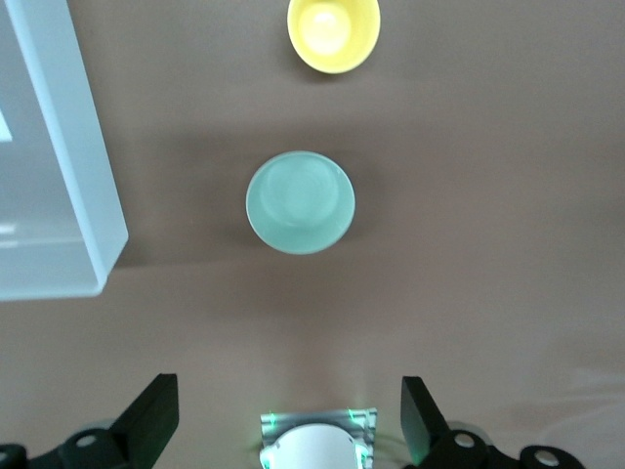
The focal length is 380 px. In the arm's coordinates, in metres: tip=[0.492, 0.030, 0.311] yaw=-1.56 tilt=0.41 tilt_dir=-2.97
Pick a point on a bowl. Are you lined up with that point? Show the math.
Bowl: pixel (333, 33)
Where the gripper would land: (286, 163)
Error right in the picture ~ 0.055 m
Error up in the picture ~ 0.136 m
Picture right, in the arm's axes = (cos(yaw), sin(yaw)) = (cos(-1.56), sin(-1.56)) = (0.011, -1.000)
Picture up, in the arm's axes = (-sin(yaw), cos(yaw)) = (1.000, 0.011)
Move = error right * picture right + error up * picture up = 0.055 * (0.011, -1.000) + 0.136 * (1.000, 0.011) = (0.137, -0.054) m
New position = tip + move = (0.492, 0.030) + (0.137, -0.054) = (0.629, -0.024) m
Length of the move = sqrt(0.137**2 + (-0.054)**2) = 0.147 m
Lined up (within 0.02 m)? 0.147 >= 0.02, so no
